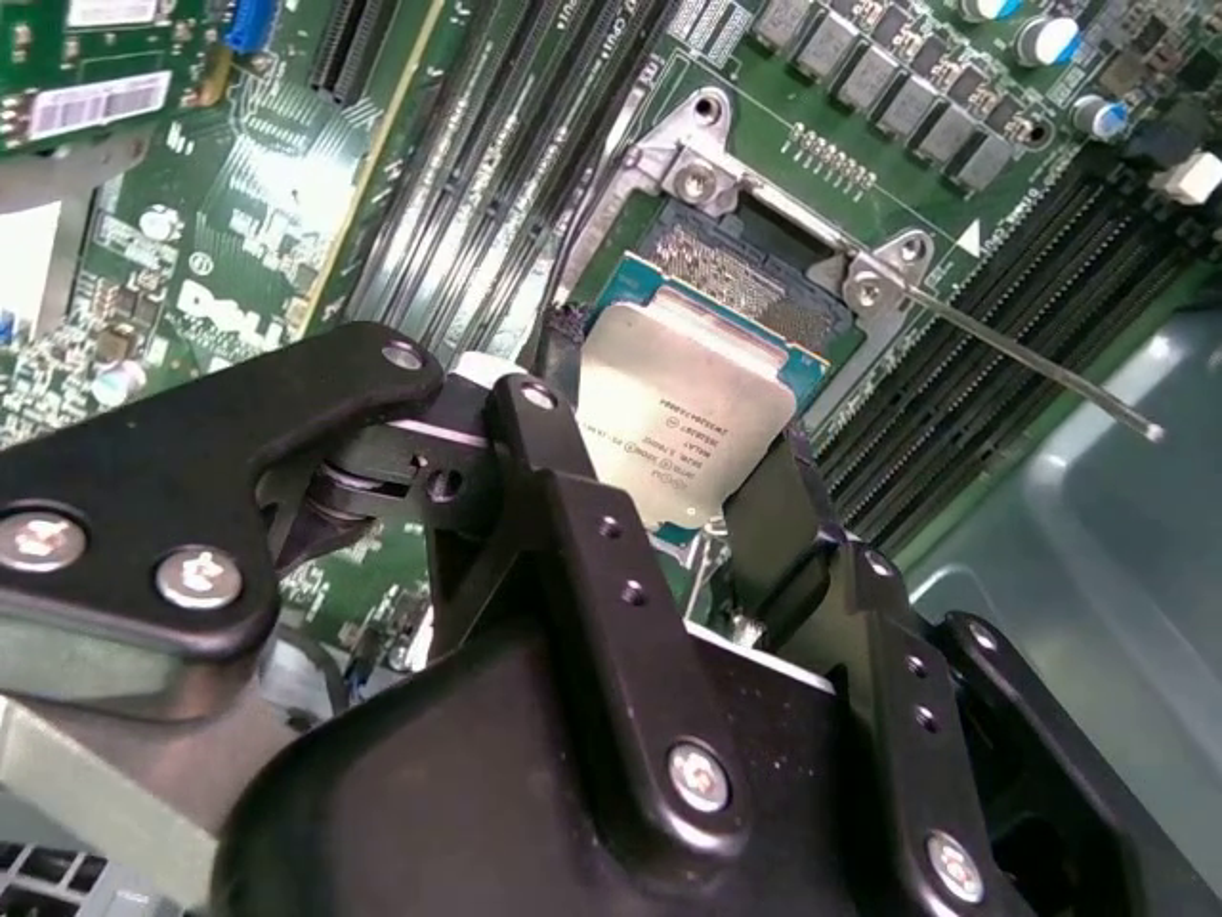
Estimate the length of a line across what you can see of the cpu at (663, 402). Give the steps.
Physical span ≈ 4.2 cm
Endpoints: (580, 355), (761, 458)
Span in pixels = √((761 − 580)² + (458 − 355)²) = 208 px
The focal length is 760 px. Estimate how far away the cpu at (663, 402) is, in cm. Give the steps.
Depth = focal length × physical span / span in pixels = 760 × 4.2 / 208 = 15.3 cm
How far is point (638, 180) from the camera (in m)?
0.162
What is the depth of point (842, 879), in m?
0.069
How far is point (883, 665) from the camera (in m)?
0.092
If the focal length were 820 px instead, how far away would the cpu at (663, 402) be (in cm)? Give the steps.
Depth = focal length × physical span / span in pixels = 820 × 4.2 / 208 = 16.6 cm
